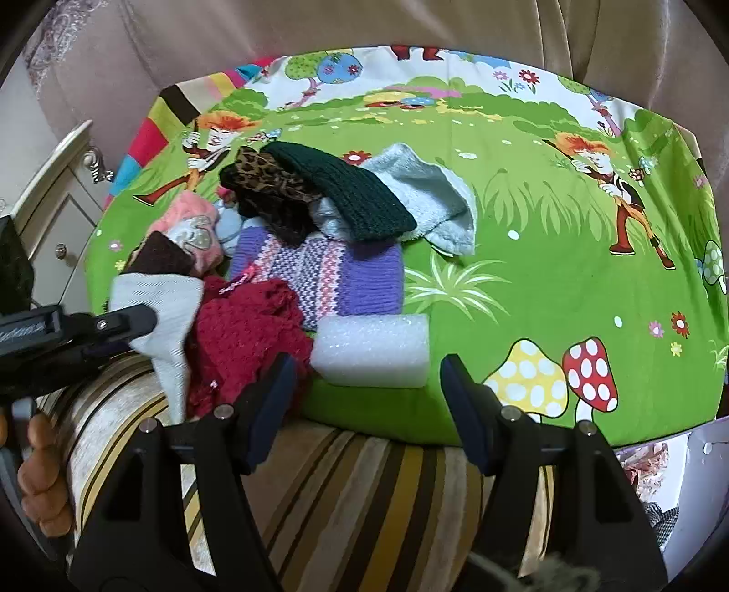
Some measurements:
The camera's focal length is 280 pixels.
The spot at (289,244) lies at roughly 21 centimetres from the camera.
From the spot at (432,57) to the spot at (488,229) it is 45 centimetres.
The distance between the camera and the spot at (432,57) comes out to 41 centimetres.
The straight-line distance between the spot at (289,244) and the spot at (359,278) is 6 centimetres.
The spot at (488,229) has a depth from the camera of 22 centimetres.
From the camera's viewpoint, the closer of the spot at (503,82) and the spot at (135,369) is the spot at (135,369).
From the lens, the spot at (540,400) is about 14 centimetres away.
